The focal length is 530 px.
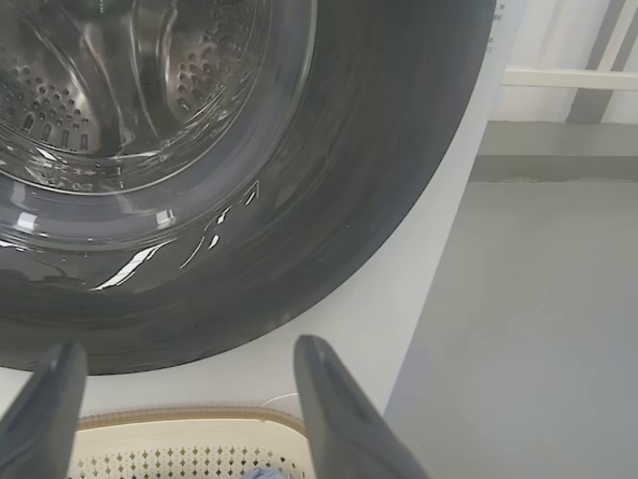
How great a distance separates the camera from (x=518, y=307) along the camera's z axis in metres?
0.941

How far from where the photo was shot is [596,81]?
1.468 meters

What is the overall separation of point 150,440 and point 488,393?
1.533 ft

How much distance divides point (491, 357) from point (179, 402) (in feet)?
1.627

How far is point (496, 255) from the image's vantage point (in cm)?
107.4

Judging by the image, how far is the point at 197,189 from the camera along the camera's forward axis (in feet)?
1.308

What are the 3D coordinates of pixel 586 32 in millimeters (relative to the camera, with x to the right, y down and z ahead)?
(613, -482, 1421)

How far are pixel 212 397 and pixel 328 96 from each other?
303 millimetres

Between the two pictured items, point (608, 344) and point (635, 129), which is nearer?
point (608, 344)

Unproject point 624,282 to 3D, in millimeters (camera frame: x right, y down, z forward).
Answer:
(520, 77, 1059)

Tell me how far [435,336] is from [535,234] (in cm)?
43.1

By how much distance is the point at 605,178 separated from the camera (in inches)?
57.88

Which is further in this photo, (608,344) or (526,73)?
(526,73)

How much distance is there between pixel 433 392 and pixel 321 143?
48.5cm

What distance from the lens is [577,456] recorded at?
2.296ft

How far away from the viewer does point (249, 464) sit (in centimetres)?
51.6

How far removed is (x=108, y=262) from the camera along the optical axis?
37.4 cm

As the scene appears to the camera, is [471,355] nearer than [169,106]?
No

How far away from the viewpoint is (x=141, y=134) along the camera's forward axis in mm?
385

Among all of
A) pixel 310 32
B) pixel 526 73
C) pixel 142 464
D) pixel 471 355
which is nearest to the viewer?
pixel 310 32

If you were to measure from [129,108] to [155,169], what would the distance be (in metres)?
0.049

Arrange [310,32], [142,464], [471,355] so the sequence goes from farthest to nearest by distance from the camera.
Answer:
1. [471,355]
2. [142,464]
3. [310,32]

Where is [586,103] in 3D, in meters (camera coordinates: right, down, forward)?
(0.694, -0.358, 1.611)
